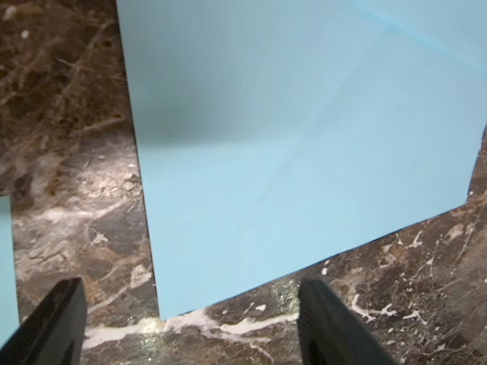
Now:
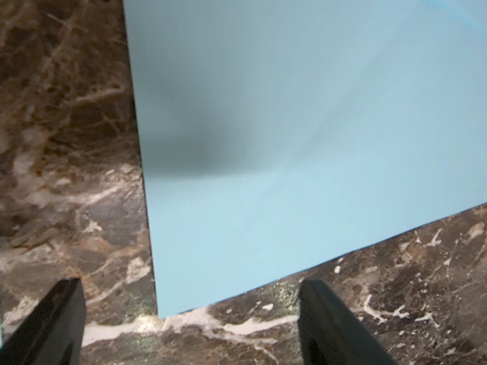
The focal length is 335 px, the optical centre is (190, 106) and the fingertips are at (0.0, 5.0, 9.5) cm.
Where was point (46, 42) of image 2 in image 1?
[58, 82]
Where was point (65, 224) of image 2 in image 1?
[75, 236]
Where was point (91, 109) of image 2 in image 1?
[97, 137]
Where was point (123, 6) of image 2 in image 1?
[123, 50]
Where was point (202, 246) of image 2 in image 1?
[197, 252]
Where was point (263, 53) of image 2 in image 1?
[246, 79]
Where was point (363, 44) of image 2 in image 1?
[334, 69]
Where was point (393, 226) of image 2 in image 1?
[376, 229]
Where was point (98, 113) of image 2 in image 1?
[102, 140]
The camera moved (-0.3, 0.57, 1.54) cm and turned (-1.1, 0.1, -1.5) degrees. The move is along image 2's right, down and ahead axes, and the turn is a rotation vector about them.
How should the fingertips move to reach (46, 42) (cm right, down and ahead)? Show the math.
Match in image 1: (58, 82)
Lens distortion: small
Without the rotation = (58, 82) rotated by (1.1, -0.1, 1.5) degrees = (58, 72)
Shift in y = 72 - 42 = 30 px
Pixels from centre = 72 - 106 = -34 px
Depth = (focal length × move down - pixels from centre × move ahead) / shift = (335 × 0.57 - (-34) × 1.54) / 30 = (190.95 - (-52.36)) / 30 = 243.31 / 30 = 8.1 cm
Right of the camera = (x - centre x) × depth / focal length = (46 - 190) × 8.1 / 335 = -3.5 cm
Down from the camera = (y - centre y) × depth / focal length = (42 - 106) × 8.1 / 335 = -1.5 cm
From the fingertips = (right, down, depth) - fingertips = (-3.5, -1.5, 8.1) - (0.0, 5.0, 9.5) = (-3.5, -6.5, -1.4) cm
Between the fingers? no
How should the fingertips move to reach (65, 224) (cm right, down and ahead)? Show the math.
Match in image 1: (75, 236)
Lens distortion: small
Without the rotation = (75, 236) rotated by (1.1, -0.1, 1.5) degrees = (72, 226)
Shift in x = 72 - 65 = 7 px, too small to triangulate
Estimated depth ≈ 10.6 cm
Right of the camera ≈ -4.0 cm
Down from the camera ≈ 3.5 cm
From the fingertips = (right, down, depth) - fingertips = (-4.0, 3.5, 10.6) - (0.0, 5.0, 9.5) = (-4.0, -1.5, 1.1) cm
Between the fingers? no
